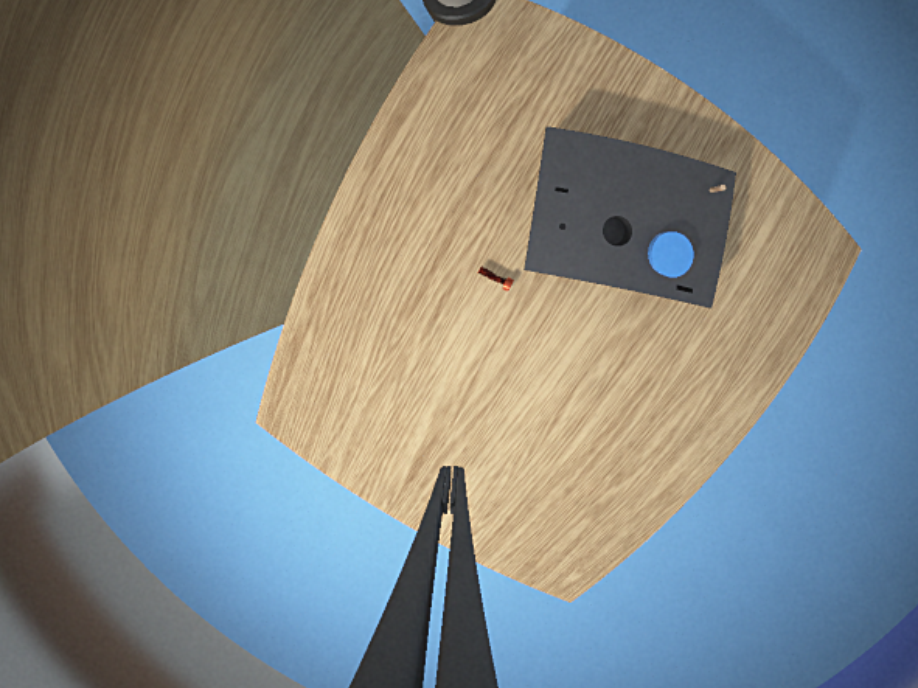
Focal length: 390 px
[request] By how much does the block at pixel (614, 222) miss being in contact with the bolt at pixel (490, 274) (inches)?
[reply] 0.9 inches
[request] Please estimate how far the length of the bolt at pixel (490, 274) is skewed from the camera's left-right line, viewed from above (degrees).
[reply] 26 deg
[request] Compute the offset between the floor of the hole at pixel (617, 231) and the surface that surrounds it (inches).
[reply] 1.5 inches
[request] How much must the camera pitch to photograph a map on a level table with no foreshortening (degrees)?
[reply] 21 deg
